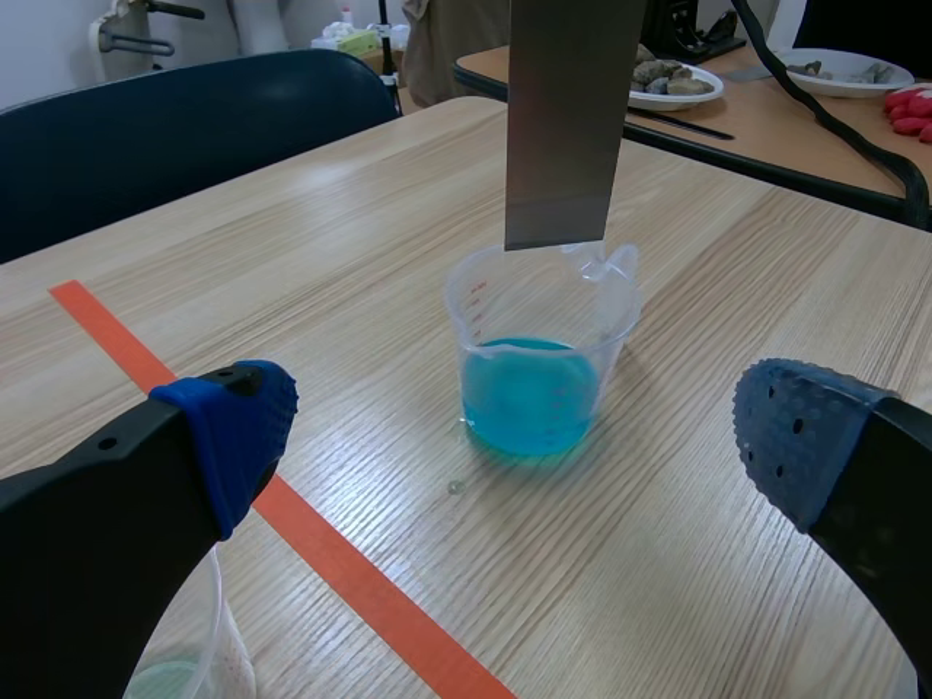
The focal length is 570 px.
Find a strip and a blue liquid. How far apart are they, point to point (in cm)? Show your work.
Strip: at (412, 634), depth ≈ 24.0 cm
Blue liquid: at (529, 404), depth ≈ 27.8 cm
Gap in the image plane ≈ 10.8 cm
Depth gap = 27.8 − 24.0 = 3.8 cm
Straight-line distance = √(gap in the image plane² + depth gap²) = √(10.8² + 3.8²) = 11.4 cm
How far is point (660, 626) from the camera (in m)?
0.24
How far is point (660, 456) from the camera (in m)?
0.31
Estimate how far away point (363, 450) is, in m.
0.31
